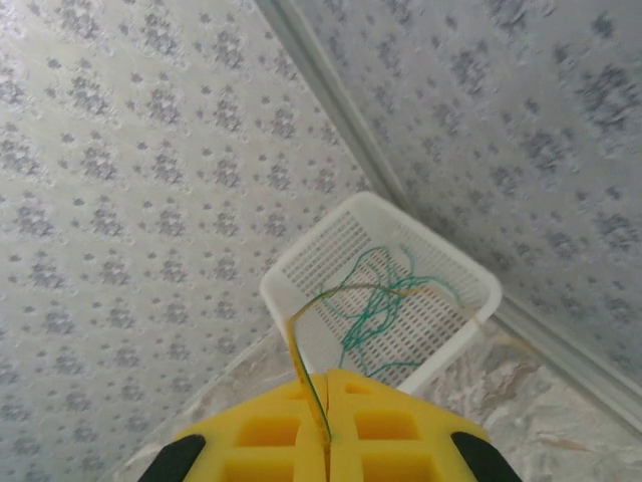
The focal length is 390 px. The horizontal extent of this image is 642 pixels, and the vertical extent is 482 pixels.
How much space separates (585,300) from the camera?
438 millimetres

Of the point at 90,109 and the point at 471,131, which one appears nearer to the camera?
the point at 471,131

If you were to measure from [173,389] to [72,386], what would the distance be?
0.17 meters

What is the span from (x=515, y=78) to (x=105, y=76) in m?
0.46

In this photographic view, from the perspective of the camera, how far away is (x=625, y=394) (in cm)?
43.9

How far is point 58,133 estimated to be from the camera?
486mm

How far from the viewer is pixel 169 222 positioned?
0.60 metres

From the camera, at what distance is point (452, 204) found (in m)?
0.57

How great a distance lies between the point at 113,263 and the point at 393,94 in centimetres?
47.1

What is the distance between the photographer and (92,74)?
47.3 centimetres

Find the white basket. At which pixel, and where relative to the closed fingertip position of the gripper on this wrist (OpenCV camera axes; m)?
[436, 246], offset (0.161, -0.028, 0.460)

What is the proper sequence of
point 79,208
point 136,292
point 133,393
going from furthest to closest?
point 133,393
point 136,292
point 79,208

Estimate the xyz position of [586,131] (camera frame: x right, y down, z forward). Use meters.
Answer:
(0.177, -0.074, 0.260)

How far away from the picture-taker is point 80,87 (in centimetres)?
47.4

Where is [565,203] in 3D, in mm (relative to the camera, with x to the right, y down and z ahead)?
(211, -33, 338)

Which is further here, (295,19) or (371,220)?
(371,220)

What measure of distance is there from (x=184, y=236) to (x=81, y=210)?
0.14 metres

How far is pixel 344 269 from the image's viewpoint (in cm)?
74.9
